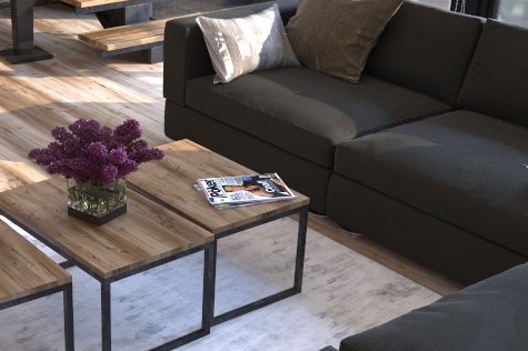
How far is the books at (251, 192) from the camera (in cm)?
320.6
